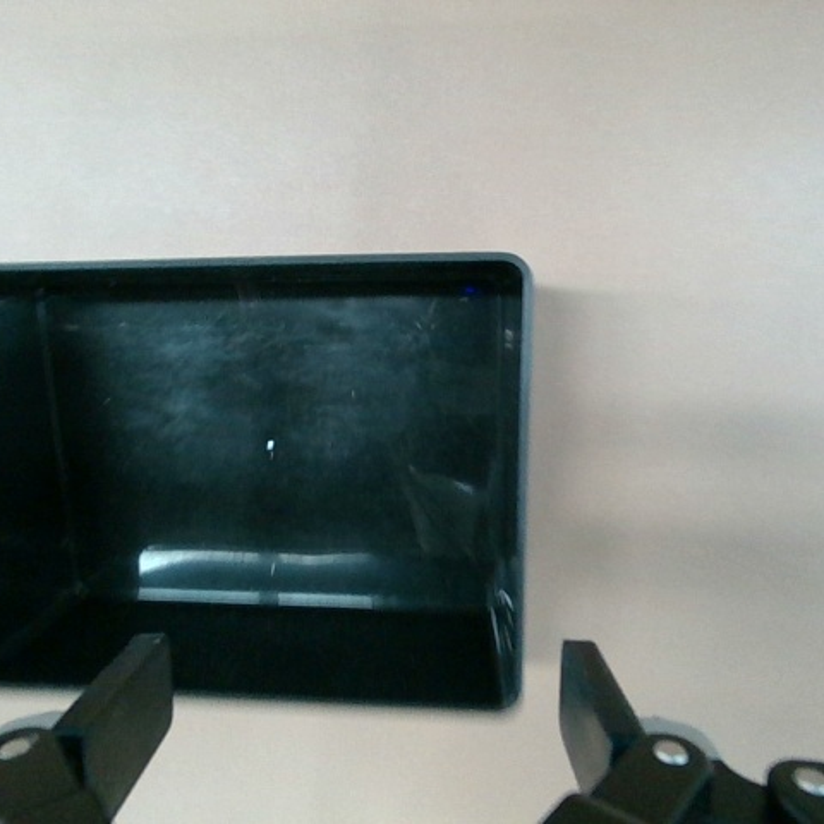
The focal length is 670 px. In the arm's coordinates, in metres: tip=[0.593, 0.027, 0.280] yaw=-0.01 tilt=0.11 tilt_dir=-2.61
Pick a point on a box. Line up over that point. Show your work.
Box: pixel (253, 459)
Where the gripper would land: (434, 437)
Error right in the image ≈ -0.118 m
Error up in the image ≈ -0.014 m
Image right, in the arm's axes = (cos(yaw), sin(yaw)) = (cos(-0.01), sin(-0.01)) = (1.000, -0.010)
Image up, in the arm's axes = (-sin(yaw), cos(yaw)) = (0.010, 1.000)
Move = error right · image right + error up · image up = -0.118 · (1.000, -0.010) + (-0.014) · (0.010, 1.000) = (-0.118, -0.013) m
New position = tip + move = (0.593, 0.027) + (-0.118, -0.013) = (0.475, 0.014) m
Length of the move = √((-0.118)² + (-0.013)²) = 0.119 m
Already lined up (within 0.02 m)? 0.119 ≥ 0.02, so no
